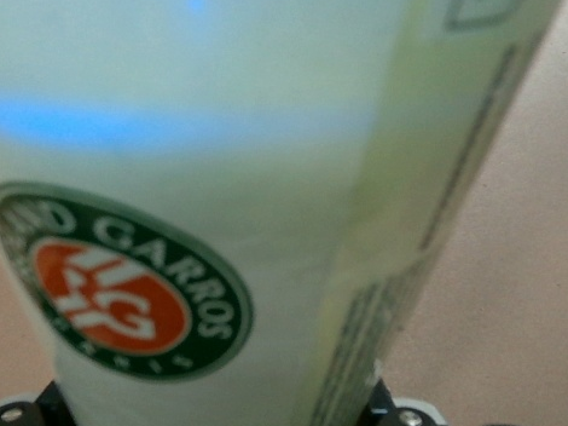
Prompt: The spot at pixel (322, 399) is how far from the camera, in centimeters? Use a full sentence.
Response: The spot at pixel (322, 399) sits 8.0 cm from the camera.

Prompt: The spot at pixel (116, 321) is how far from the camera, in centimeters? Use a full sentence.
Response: The spot at pixel (116, 321) sits 6.0 cm from the camera.

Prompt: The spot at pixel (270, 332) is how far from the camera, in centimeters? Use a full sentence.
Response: The spot at pixel (270, 332) sits 6.1 cm from the camera.

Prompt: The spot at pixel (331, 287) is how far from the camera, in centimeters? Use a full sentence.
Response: The spot at pixel (331, 287) sits 5.9 cm from the camera.

